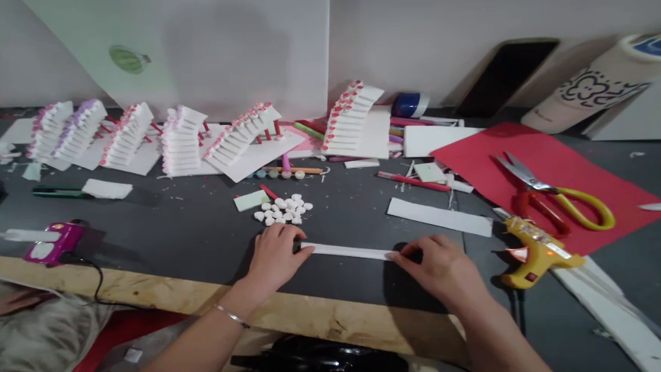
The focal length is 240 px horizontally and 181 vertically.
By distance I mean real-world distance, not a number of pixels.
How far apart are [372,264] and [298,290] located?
0.128m

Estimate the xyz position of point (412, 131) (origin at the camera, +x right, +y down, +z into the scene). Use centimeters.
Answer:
(15.5, -14.4, 55.9)

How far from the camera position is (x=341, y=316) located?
34.2 centimetres

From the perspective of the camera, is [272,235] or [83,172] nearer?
[272,235]

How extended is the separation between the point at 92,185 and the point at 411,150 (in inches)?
25.36

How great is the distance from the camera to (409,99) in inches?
22.09

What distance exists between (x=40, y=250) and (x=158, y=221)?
0.214 m

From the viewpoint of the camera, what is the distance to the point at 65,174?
436mm

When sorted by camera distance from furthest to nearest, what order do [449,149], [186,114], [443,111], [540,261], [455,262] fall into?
1. [443,111]
2. [449,149]
3. [186,114]
4. [540,261]
5. [455,262]

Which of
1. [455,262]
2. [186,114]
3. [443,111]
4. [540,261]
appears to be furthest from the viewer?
[443,111]

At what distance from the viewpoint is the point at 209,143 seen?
1.683 feet

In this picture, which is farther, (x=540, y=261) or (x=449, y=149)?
(x=449, y=149)

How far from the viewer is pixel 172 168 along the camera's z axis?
457 mm

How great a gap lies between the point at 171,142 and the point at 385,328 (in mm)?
582

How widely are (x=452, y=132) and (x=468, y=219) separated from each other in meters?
0.242

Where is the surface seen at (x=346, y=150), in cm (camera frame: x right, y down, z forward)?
(2.6, -9.0, 50.5)

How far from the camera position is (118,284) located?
0.319m

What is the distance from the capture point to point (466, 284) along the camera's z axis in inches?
12.59

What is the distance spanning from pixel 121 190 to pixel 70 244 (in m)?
0.163

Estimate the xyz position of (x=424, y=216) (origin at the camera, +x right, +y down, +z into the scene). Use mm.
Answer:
(153, 72, 455)

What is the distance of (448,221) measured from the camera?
45.4 centimetres

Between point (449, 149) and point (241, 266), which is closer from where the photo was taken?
point (241, 266)

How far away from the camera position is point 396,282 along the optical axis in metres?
0.377
